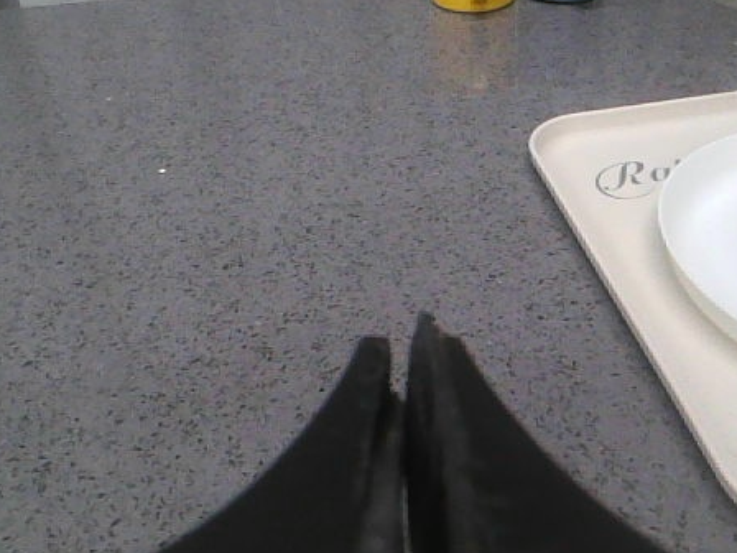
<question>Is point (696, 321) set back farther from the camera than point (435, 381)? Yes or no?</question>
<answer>yes</answer>
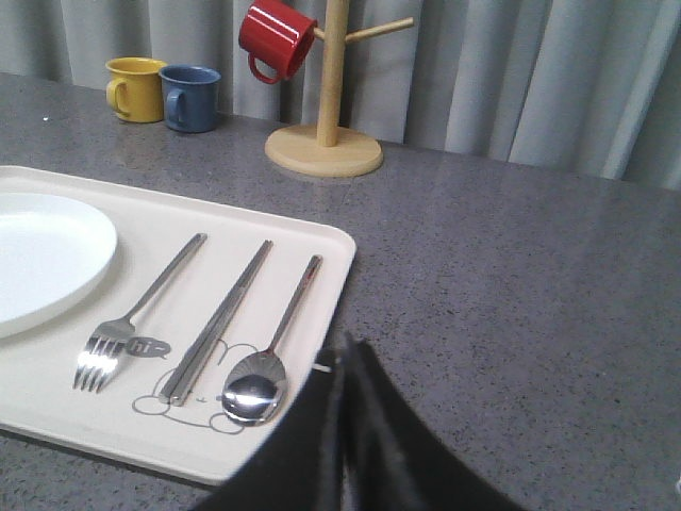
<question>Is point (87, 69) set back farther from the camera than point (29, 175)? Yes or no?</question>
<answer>yes</answer>
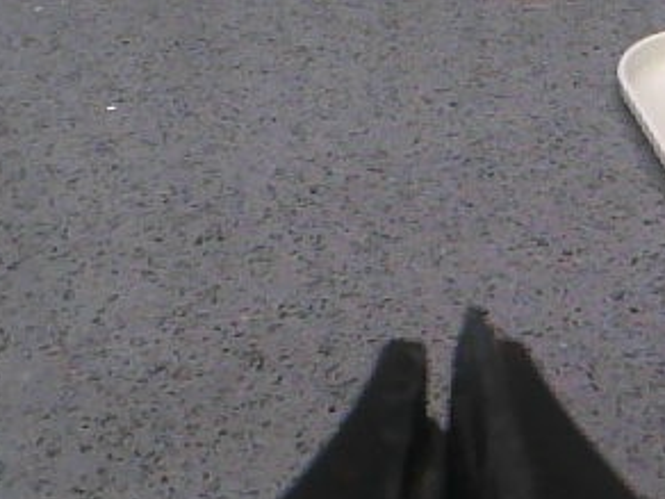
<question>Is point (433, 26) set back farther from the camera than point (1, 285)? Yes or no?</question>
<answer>yes</answer>
